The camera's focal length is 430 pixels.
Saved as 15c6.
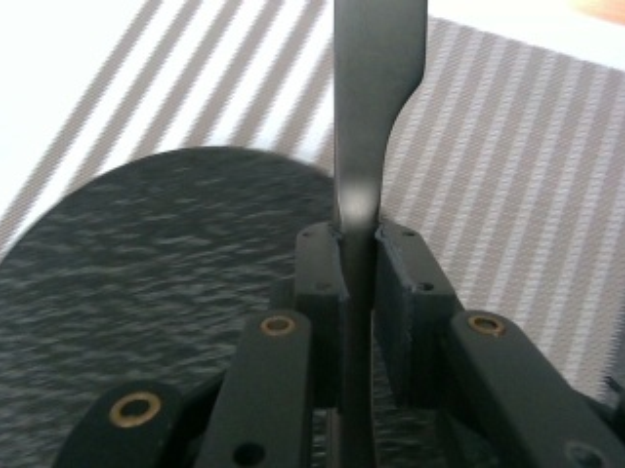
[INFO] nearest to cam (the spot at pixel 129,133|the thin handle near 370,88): The thin handle near 370,88
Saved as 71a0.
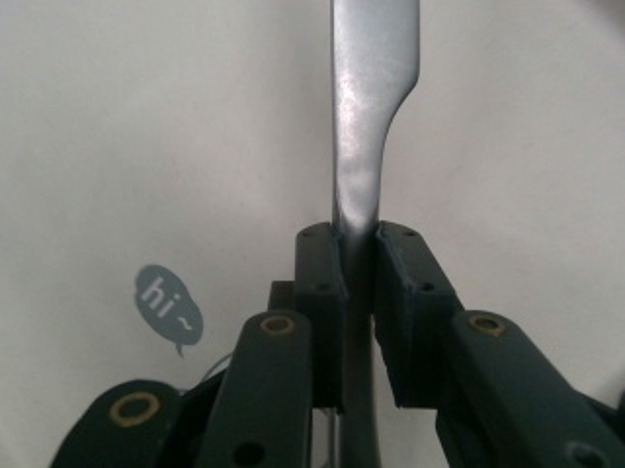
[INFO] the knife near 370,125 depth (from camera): 3.8 in
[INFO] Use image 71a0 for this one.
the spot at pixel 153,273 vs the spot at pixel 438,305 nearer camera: The spot at pixel 438,305
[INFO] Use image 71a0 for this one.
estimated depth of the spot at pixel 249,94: 6.2 in
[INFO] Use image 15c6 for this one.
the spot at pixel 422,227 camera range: 7.8 in
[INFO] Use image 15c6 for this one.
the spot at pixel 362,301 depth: 4.1 in
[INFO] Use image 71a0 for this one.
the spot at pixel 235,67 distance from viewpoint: 6.2 in
